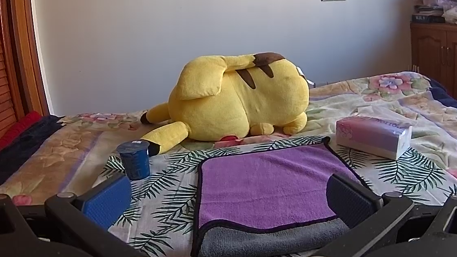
Which is closest to the camera between the yellow plush toy seen at x=236, y=105 and the purple towel seen at x=265, y=184? Answer in a sentence. Answer: Looking at the yellow plush toy seen at x=236, y=105 and the purple towel seen at x=265, y=184, what sits nearer the lens is the purple towel.
Which is closest to the camera between the blue cup seen at x=134, y=160 and the floral bedspread seen at x=432, y=109? Answer in a sentence. Answer: Looking at the blue cup seen at x=134, y=160 and the floral bedspread seen at x=432, y=109, what sits nearer the lens is the blue cup.
the blue cup seen at x=134, y=160 how wide
Answer in a sentence. Answer: The span of the blue cup seen at x=134, y=160 from edge to edge is 55 mm.
Find the distance between the pink tissue pack seen at x=373, y=137 and the camera. Answer in a sentence. Answer: In this image, the depth of the pink tissue pack seen at x=373, y=137 is roughly 553 mm.
